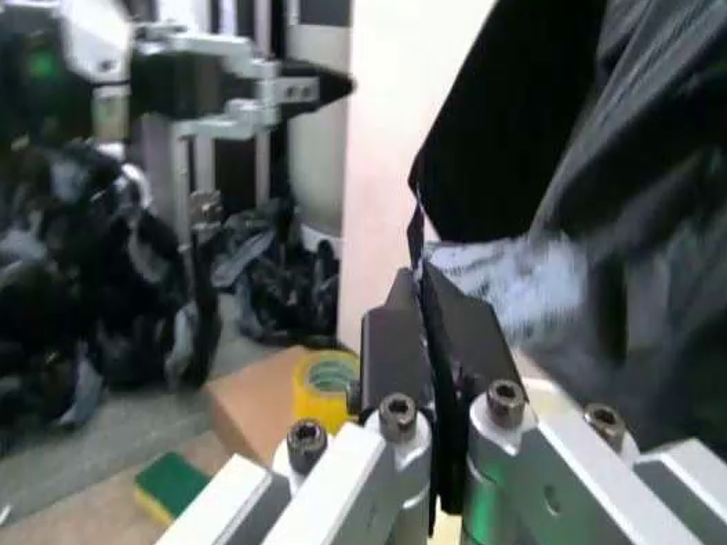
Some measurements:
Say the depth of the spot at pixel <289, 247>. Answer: ~119 centimeters
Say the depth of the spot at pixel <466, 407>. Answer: ~9 centimeters
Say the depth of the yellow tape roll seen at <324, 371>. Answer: ~72 centimeters
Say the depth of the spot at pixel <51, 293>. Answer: ~72 centimeters
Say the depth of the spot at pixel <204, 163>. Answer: ~112 centimeters
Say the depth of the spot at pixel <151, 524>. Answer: ~57 centimeters
